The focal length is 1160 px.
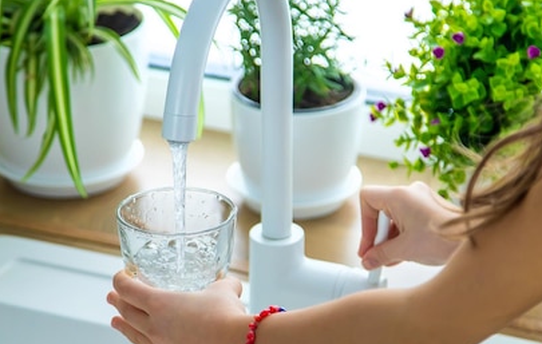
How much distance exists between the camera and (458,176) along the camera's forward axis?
1.18 metres

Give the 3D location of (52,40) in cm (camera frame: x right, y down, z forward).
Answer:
(-24, -14, 126)

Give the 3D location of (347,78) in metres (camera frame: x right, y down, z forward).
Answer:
(0.09, -0.11, 1.32)

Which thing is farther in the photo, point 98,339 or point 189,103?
point 98,339

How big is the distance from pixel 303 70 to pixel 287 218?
292 mm

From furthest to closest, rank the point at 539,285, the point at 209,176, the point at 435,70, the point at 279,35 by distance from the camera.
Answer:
1. the point at 209,176
2. the point at 435,70
3. the point at 279,35
4. the point at 539,285

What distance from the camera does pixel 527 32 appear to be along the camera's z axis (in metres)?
1.15

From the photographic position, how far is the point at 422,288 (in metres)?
0.71

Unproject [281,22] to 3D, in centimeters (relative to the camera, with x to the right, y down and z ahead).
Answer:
(1, -12, 95)

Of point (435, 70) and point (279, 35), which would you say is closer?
point (279, 35)

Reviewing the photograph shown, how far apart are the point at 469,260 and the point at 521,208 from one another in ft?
0.15

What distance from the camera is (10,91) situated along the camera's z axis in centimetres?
129

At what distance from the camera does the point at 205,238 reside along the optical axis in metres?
0.93

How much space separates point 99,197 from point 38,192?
75 mm

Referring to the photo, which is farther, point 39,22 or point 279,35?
point 39,22

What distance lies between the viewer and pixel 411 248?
980 mm

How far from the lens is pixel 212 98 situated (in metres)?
1.59

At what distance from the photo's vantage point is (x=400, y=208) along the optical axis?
0.98m

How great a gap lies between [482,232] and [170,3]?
722 mm

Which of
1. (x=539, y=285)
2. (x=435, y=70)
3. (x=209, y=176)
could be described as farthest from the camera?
(x=209, y=176)

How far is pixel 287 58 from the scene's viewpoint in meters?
0.96

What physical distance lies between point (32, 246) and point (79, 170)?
110 millimetres

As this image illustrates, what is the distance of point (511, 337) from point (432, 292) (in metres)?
0.49
